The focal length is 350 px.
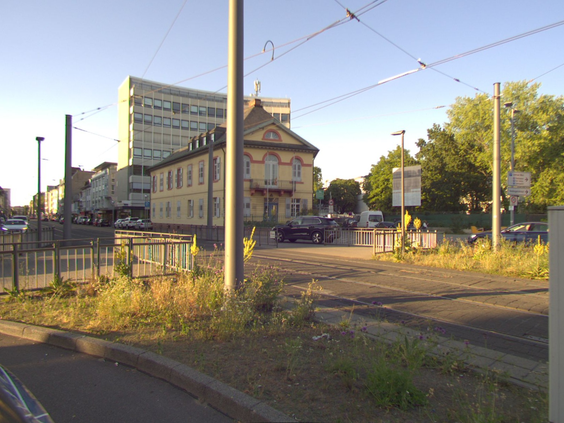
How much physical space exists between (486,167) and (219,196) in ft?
161

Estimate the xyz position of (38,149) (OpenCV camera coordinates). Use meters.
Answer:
(-10.04, -2.48, 14.80)

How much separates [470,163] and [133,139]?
199ft

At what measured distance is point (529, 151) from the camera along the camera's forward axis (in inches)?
1807

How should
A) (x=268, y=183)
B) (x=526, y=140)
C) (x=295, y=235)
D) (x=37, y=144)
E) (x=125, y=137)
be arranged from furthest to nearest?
(x=125, y=137) → (x=526, y=140) → (x=268, y=183) → (x=295, y=235) → (x=37, y=144)

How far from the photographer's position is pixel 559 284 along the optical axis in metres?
7.98

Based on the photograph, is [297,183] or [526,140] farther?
[526,140]

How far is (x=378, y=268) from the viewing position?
1055 cm

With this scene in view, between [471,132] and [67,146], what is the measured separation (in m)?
51.5

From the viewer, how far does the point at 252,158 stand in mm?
36057

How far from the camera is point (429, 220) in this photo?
4973cm

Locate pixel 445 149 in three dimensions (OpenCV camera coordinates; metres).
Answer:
(26.68, -9.89, 56.69)

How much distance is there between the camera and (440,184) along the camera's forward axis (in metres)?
57.0

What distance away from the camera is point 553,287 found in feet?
25.3

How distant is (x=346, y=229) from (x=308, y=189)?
66.6ft

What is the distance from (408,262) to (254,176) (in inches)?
1020

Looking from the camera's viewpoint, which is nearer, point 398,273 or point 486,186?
point 398,273

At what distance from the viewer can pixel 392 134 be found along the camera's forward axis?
13.5 metres

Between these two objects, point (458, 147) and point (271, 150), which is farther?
point (458, 147)

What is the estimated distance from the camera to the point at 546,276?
8376 mm

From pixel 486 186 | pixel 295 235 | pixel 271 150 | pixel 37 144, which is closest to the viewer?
pixel 37 144

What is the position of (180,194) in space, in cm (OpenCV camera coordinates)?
(-1292, -206, 4519)

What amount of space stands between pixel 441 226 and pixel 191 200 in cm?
3251
